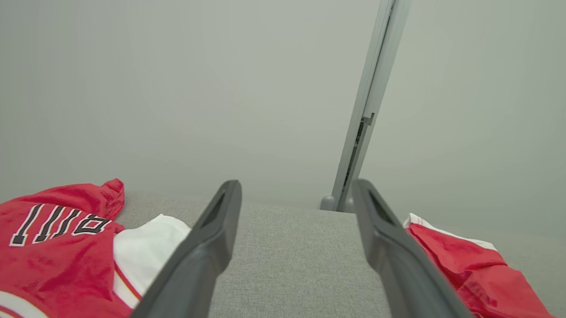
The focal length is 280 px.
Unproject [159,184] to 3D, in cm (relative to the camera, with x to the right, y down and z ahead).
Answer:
(-33.3, 6.9, 79.5)

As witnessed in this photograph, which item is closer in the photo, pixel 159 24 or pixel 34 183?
pixel 159 24

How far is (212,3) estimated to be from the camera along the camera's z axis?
0.638 meters

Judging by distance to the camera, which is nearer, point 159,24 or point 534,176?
point 159,24

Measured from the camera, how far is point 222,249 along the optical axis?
0.274 ft

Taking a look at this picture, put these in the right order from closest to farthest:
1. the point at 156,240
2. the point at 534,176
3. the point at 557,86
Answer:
the point at 156,240 < the point at 557,86 < the point at 534,176

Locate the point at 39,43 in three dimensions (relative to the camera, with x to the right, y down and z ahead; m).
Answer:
(-0.551, -0.263, 0.646)

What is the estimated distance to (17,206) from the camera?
12.86 inches

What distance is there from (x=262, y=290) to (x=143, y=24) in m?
0.637

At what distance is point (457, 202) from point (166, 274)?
986 millimetres

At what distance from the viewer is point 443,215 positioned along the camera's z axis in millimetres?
877

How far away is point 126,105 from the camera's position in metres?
0.713

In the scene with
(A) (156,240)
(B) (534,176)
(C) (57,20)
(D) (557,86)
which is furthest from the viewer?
(B) (534,176)

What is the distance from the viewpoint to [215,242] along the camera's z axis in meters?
0.079

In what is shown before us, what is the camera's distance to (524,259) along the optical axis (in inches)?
17.01

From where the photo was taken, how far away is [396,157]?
804 millimetres

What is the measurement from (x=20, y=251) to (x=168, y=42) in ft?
1.757

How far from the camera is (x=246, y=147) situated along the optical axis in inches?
30.39

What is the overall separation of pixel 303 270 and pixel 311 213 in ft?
0.546

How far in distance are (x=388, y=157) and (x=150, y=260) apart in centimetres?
68.8

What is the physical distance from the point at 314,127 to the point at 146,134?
43.3 cm

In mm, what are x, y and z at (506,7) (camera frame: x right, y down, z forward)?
(572, -388, 654)

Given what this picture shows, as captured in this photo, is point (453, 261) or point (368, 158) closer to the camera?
point (453, 261)
